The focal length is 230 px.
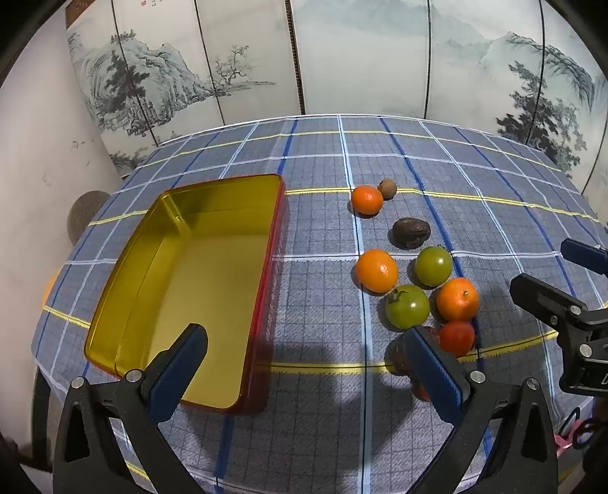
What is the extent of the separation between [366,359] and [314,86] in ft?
2.95

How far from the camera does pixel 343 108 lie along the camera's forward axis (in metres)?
0.77

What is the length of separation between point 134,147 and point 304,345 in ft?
5.39

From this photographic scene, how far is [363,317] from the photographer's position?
18.9cm

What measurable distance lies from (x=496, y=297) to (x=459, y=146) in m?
0.37

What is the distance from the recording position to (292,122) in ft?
1.62

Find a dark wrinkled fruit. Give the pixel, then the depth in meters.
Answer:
(411,233), 0.208 meters

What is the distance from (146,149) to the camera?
3.686 feet

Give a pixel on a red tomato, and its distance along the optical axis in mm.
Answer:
[457,337], 141 mm

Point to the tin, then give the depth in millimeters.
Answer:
(182, 289), 226 millimeters

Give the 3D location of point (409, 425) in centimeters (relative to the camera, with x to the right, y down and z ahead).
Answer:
(7.7, 12.4, 12.7)

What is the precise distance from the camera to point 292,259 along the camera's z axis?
236 millimetres

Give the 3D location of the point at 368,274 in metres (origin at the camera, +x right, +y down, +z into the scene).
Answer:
(0.052, 0.014, 0.187)

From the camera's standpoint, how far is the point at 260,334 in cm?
14.8

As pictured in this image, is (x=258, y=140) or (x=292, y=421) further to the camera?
(x=258, y=140)

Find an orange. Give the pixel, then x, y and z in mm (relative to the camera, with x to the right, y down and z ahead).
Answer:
[367,200], at (69, -63, 245)

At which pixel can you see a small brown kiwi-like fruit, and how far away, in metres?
[387,188], 0.267 metres

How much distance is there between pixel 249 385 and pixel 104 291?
7.23 inches

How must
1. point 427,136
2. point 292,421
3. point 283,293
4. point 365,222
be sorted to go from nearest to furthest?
point 292,421
point 283,293
point 365,222
point 427,136

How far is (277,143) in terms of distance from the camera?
41.8 cm

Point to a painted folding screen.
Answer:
[361, 57]

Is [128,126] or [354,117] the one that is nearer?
[354,117]

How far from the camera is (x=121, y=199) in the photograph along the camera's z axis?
392 millimetres
